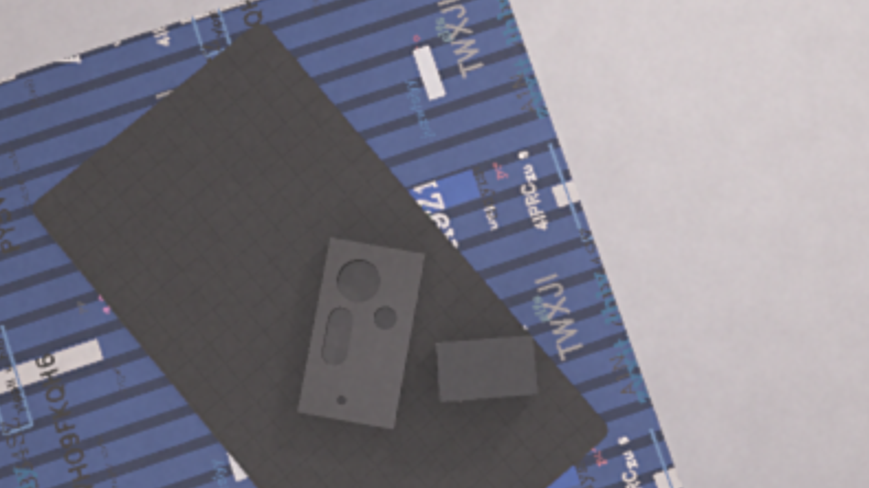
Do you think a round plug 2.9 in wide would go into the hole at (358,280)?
no
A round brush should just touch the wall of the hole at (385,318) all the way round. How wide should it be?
0.9 in
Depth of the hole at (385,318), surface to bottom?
0.5 in
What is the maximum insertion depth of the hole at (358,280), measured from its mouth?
0.6 in
